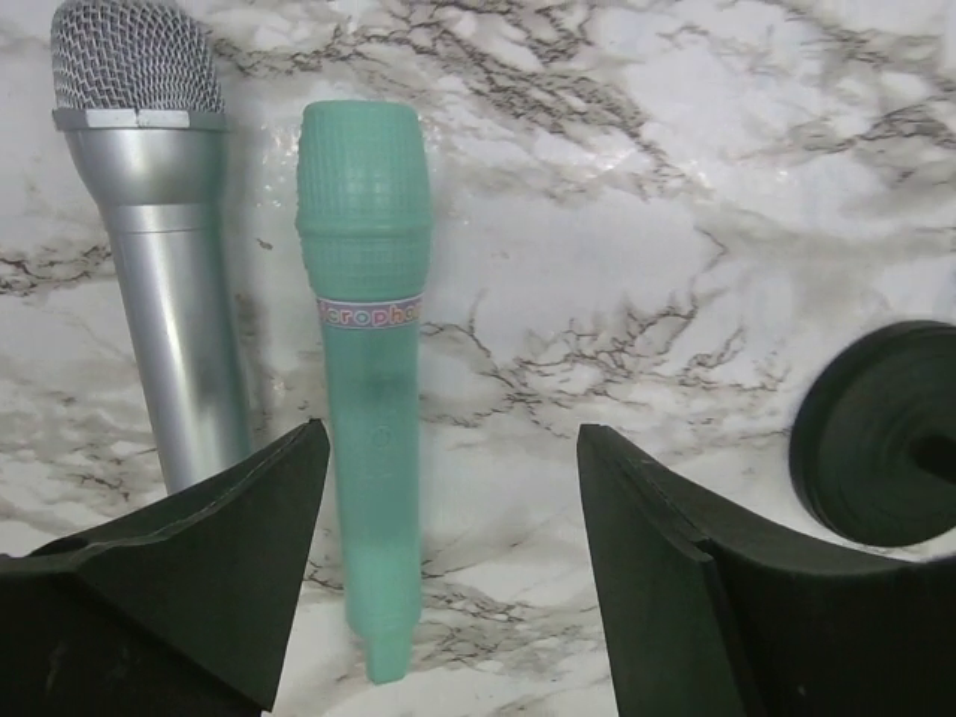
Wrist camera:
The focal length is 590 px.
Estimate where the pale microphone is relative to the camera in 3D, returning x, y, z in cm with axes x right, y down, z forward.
[-9.4, -6.8, 16.0]
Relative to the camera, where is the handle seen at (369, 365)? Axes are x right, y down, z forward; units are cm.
[-3.8, 0.0, 19.8]
